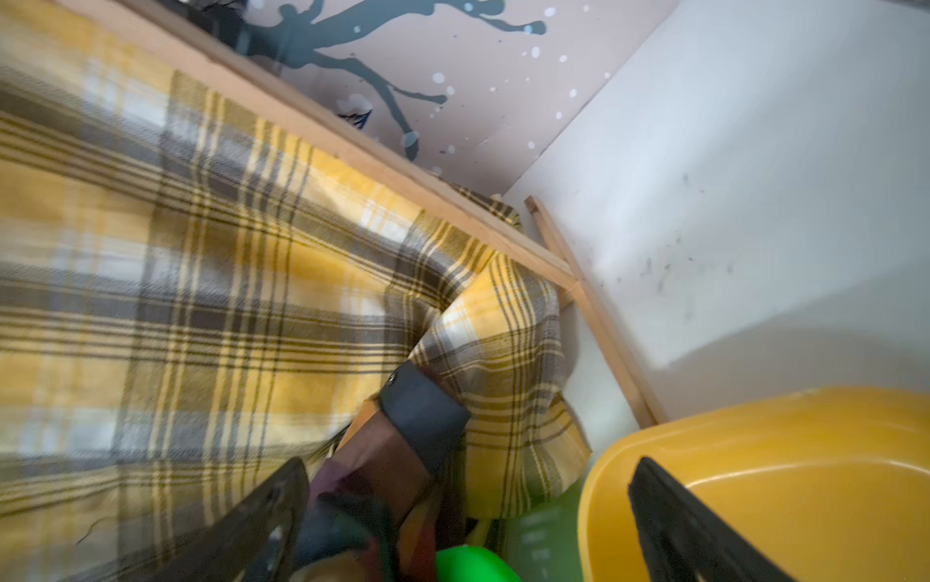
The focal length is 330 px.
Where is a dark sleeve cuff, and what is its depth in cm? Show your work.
Pixel: (423, 407)
Opposite edges: (405, 439), (446, 391)
Size in pixels = sqrt((446 - 405)^2 + (439 - 391)^2) = 63 px
Real size: about 4.9 cm
Depth = focal length * real size / size in pixels = 330 * 4.9 / 63 = 25.7 cm
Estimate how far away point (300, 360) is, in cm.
30.4
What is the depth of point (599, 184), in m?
0.35
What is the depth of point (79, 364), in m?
0.24
